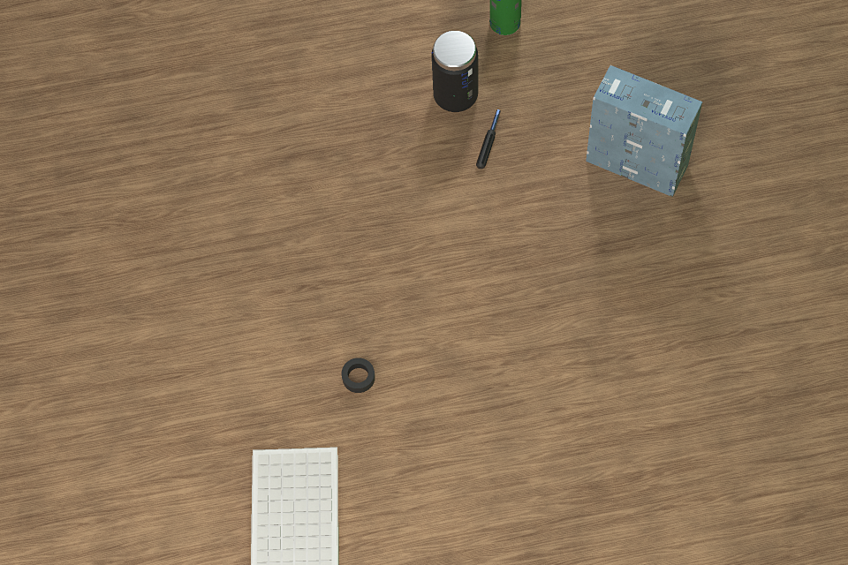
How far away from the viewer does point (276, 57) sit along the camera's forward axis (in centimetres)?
299.7

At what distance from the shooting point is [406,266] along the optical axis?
2828mm

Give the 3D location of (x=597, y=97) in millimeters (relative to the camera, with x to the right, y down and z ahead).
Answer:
(266, -284, 2709)

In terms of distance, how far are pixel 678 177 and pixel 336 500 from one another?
2.474ft

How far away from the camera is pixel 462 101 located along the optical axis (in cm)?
290.9

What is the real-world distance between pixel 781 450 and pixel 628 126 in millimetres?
549

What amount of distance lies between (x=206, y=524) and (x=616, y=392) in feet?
2.159

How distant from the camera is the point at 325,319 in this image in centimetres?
279.3

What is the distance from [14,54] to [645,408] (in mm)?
1229

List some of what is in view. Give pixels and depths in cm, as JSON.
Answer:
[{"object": "screwdriver", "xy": [488, 143], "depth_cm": 289.9}, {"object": "jar", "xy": [455, 71], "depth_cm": 282.5}]

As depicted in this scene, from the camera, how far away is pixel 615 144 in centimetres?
280.3

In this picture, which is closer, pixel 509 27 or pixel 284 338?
pixel 284 338

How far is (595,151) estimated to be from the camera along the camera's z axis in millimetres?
2852

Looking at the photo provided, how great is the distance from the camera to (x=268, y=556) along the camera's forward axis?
8.599 feet

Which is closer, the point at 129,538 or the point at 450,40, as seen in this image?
the point at 129,538

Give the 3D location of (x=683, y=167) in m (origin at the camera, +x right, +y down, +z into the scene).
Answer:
(0.415, -0.185, 2.828)

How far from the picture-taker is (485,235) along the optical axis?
9.339 ft
